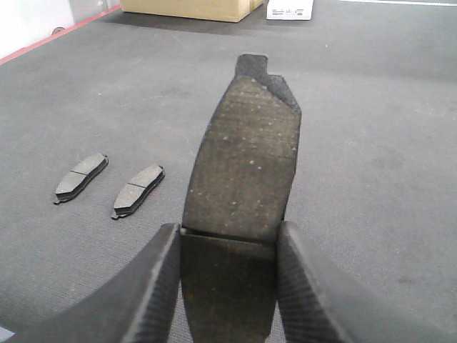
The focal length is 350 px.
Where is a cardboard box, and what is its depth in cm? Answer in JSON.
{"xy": [211, 10], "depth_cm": 114.5}
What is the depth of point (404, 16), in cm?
111.6
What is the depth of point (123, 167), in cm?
56.9
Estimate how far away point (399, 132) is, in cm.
61.0
